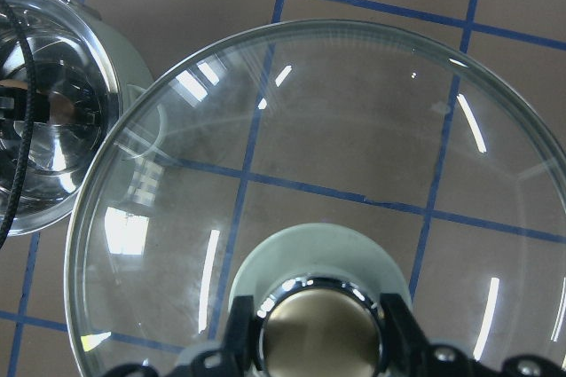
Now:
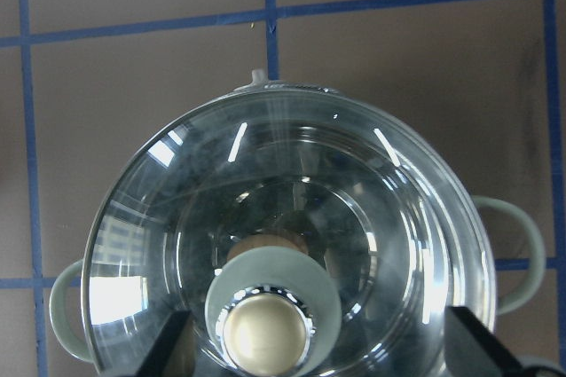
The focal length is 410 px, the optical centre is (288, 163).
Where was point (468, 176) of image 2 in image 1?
hidden
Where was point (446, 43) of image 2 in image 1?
[206, 5]
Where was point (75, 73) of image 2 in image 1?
out of view
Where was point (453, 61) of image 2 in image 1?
[208, 19]
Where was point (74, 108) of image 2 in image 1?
out of view
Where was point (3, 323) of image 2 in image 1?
out of view
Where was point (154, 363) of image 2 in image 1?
on the gripper
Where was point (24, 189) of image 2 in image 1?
out of view
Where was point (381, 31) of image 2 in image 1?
out of view
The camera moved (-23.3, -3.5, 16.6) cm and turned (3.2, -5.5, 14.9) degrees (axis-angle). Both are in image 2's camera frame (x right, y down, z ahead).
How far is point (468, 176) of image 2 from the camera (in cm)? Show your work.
In image 1: hidden, so can't triangulate
Depth by eye ≈ 35.7 cm
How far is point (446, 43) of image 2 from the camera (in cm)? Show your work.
In image 1: (206, 5)
Lens distortion: small
With the camera's turn undone = (206, 5) rotated by (-3.2, 5.5, -14.9) degrees = (214, 53)
Parallax in x = 214 - 446 = -232 px
Pixels from centre = 214 - 288 = -74 px
Depth = (focal length × move right - pixels from centre × move ahead) / parallax = (410 × (-23.3) - (-74) × 16.6) / (-232) = (-9553 - (-1228.4)) / (-232) = -8324.6 / (-232) = 35.9 cm
